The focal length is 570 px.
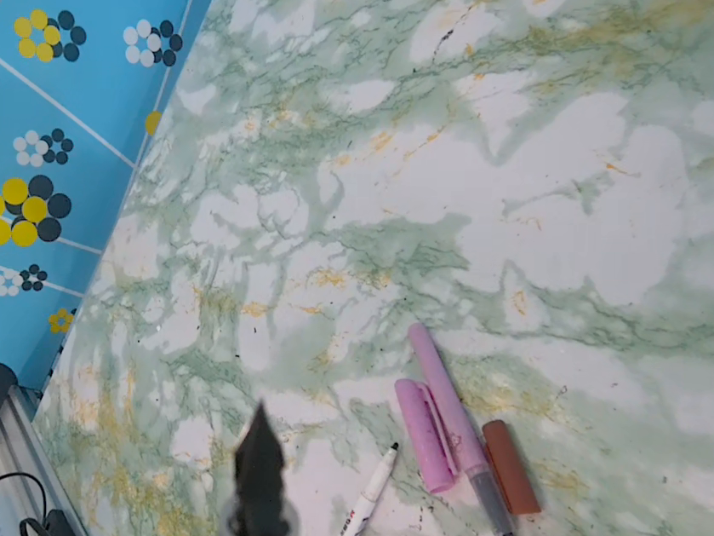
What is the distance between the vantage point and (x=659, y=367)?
268 mm

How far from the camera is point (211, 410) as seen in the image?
0.414 metres

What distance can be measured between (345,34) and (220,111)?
0.141 meters

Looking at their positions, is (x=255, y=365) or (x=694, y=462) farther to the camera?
(x=255, y=365)

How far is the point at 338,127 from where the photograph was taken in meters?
0.428

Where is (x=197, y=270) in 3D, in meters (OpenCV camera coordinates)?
(-0.137, 0.002, 0.477)

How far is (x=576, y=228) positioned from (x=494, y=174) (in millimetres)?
56

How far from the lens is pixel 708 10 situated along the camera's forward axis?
12.15 inches

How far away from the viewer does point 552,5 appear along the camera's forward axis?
1.174ft

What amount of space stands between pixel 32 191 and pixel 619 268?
57.2 cm

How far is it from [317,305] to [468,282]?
103 millimetres

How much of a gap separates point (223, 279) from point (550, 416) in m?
0.263

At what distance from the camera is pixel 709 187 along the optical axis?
283 millimetres

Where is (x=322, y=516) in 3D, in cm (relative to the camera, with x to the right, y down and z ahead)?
(-2.1, 13.9, 33.3)

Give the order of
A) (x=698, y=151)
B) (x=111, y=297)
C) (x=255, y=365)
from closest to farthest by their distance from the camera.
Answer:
(x=698, y=151)
(x=255, y=365)
(x=111, y=297)

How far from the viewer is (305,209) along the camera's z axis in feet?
1.383

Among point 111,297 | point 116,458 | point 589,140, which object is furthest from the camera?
point 111,297

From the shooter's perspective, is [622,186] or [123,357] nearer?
[622,186]

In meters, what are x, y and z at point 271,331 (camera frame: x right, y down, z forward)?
(-0.061, 0.043, 0.403)

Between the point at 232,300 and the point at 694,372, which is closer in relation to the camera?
the point at 694,372

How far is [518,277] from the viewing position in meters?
0.316

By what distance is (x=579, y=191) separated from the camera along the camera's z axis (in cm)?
31.3

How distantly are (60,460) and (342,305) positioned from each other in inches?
14.07
